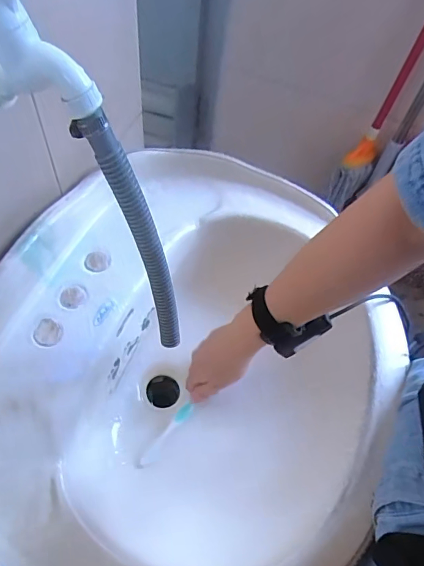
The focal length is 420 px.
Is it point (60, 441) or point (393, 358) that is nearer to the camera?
point (60, 441)

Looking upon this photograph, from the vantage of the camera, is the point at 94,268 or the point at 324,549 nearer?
the point at 324,549

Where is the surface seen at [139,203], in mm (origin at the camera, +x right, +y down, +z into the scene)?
(-57, -55, 331)

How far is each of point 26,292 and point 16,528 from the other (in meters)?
0.234

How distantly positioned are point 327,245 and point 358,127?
3.067 feet

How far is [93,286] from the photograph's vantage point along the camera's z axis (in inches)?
18.68

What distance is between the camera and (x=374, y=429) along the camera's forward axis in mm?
446

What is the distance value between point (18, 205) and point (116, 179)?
0.189 meters

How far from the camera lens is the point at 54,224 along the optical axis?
1.505 ft

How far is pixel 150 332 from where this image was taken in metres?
0.576

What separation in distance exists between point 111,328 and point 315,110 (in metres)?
0.962

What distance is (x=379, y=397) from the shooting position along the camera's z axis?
0.466 meters

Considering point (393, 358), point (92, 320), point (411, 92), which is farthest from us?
point (411, 92)

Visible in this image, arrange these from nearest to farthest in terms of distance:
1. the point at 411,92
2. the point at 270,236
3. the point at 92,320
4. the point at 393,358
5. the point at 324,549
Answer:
the point at 324,549, the point at 92,320, the point at 393,358, the point at 270,236, the point at 411,92

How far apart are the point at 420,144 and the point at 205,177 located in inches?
11.94

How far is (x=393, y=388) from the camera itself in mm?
474

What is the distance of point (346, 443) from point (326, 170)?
931 millimetres

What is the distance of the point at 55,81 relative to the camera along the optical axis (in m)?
0.268

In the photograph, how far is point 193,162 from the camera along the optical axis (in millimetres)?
573

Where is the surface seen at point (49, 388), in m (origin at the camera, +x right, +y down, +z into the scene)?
(-0.165, 0.108, 0.400)

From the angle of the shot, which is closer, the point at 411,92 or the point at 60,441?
the point at 60,441

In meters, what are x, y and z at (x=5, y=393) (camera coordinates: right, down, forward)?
(-0.206, 0.111, 0.389)

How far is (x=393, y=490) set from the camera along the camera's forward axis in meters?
0.337
